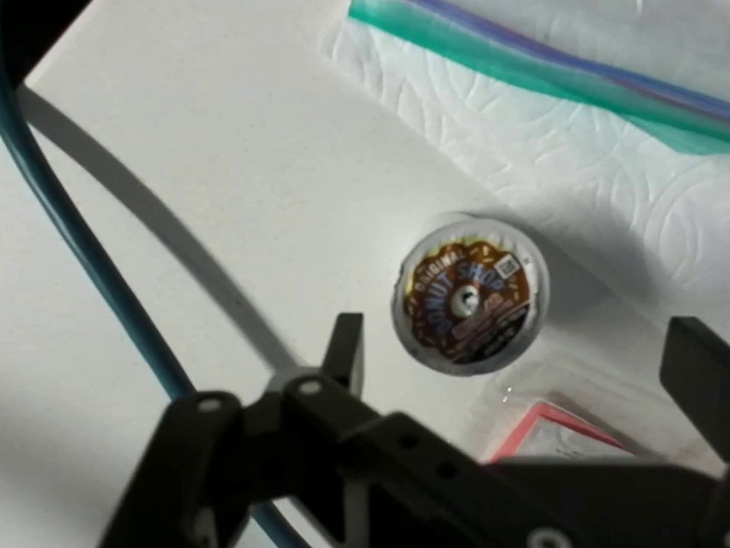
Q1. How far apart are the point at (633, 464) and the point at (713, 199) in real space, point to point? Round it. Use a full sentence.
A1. The vector from the point at (633, 464) to the point at (713, 199) has a length of 15 cm.

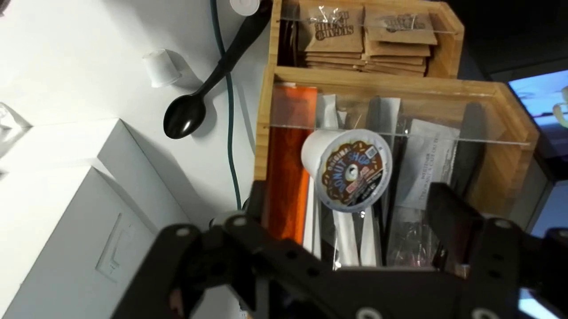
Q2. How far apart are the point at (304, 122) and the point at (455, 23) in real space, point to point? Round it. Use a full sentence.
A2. The vector from the point at (304, 122) to the point at (455, 23) has a length of 19 cm.

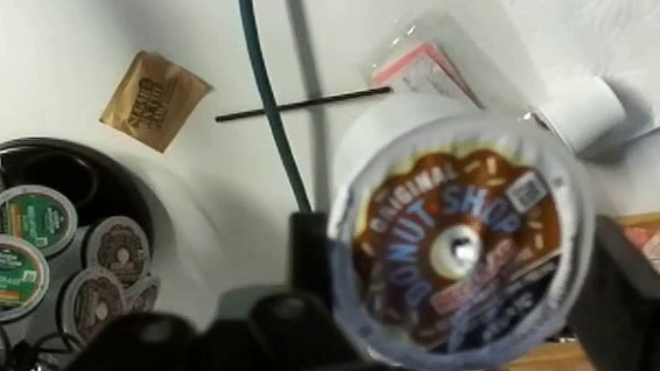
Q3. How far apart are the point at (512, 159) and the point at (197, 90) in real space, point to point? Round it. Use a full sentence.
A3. The vector from the point at (512, 159) to the point at (197, 90) has a length of 44 cm.

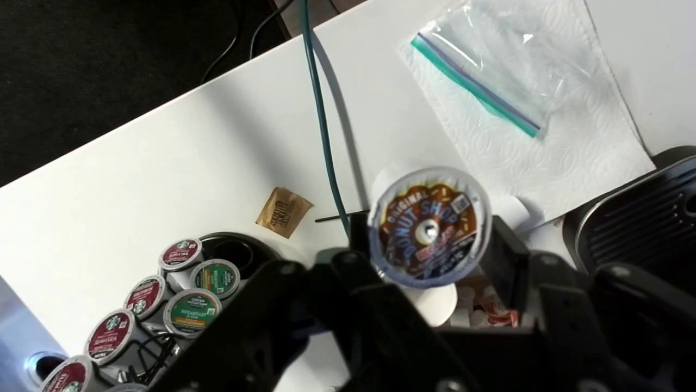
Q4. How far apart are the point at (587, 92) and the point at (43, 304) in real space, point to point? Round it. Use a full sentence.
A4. The vector from the point at (587, 92) to the point at (43, 304) has a length of 79 cm.

